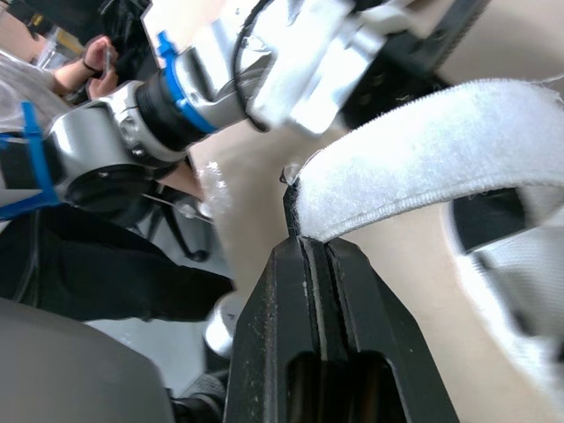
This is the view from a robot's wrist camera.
* **the white strap at 423,150 depth from viewpoint:** 7.2 centimeters.
* **the spot at pixel 403,119 depth from viewpoint:** 7.5 centimeters.
* **the spot at pixel 303,40 depth from viewpoint:** 13.6 centimeters.
* **the spot at pixel 227,196 depth from viewpoint:** 34.6 centimeters.
* **the spot at pixel 322,292 depth from viewpoint:** 6.6 centimeters.
* **the spot at pixel 382,122 depth from viewpoint:** 7.8 centimeters.
* **which nearer the spot at pixel 517,112 vs the spot at pixel 150,152:** The spot at pixel 517,112.
* **3D distance between the spot at pixel 150,152 and the white strap at 423,150:** 23.3 centimeters.
